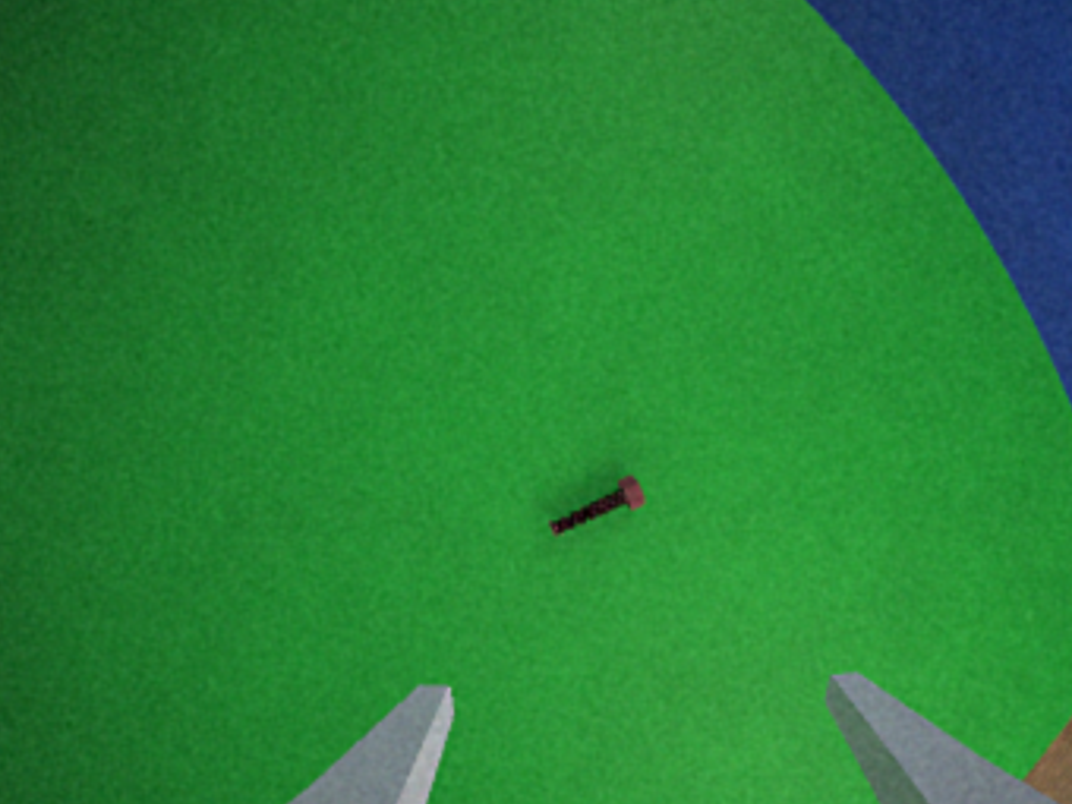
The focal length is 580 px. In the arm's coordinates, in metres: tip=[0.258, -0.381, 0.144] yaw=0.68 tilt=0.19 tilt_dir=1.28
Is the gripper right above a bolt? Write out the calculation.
Bolt: pixel (603, 506)
Where the gripper would land: (566, 550)
Offset right in the picture ≈ 0.016 m
Offset up in the picture ≈ 0.021 m
Picture right, in the arm's axes = (cos(yaw), sin(yaw)) = (cos(0.68), sin(0.68)) = (0.778, 0.629)
Picture up, in the arm's axes = (-sin(yaw), cos(yaw)) = (-0.629, 0.778)
Move = offset right × picture right + offset up × picture up = 0.016 × (0.778, 0.629) + 0.021 × (-0.629, 0.778) = (-0.001, 0.026) m
Target = tip + move = (0.258, -0.381) + (-0.001, 0.026) = (0.257, -0.355) m
Distance to move = √((-0.001)² + 0.026²) = 0.026 m
Lined up (within 0.02 m)? 0.026 ≥ 0.02, so no
